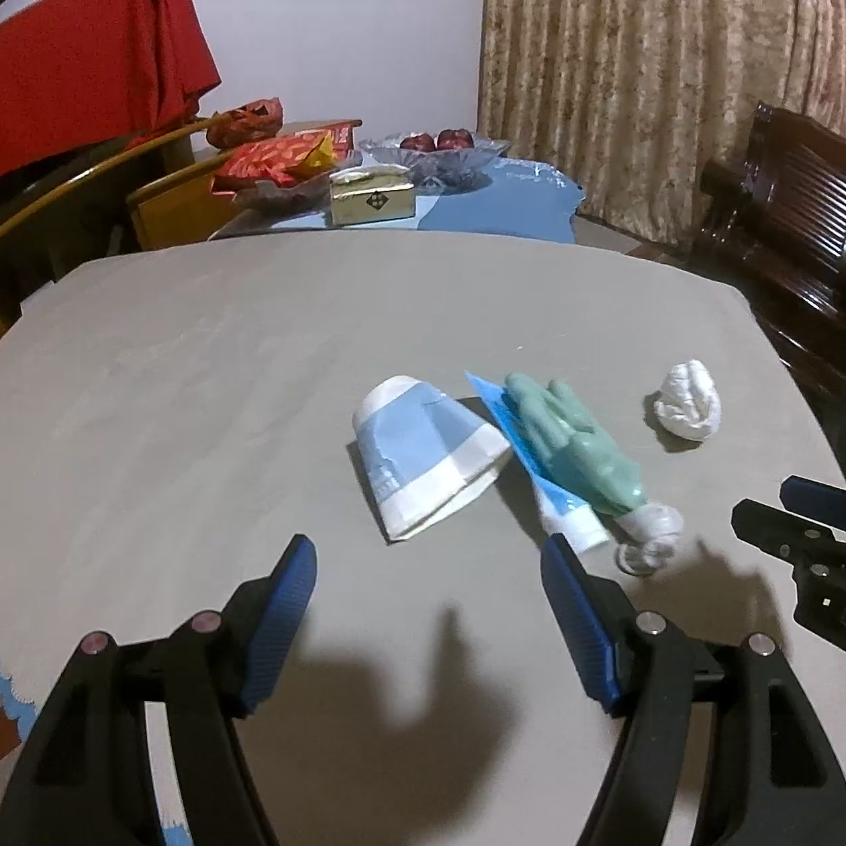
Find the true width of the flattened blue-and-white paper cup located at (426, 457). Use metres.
0.071 m
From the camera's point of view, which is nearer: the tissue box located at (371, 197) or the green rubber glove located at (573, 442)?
The green rubber glove
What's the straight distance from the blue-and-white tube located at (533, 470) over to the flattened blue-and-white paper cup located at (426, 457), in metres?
0.058 m
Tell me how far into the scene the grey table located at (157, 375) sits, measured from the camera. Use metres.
0.320 m
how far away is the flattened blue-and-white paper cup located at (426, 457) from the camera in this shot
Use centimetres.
22.7 cm
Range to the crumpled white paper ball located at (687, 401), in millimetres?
241 mm
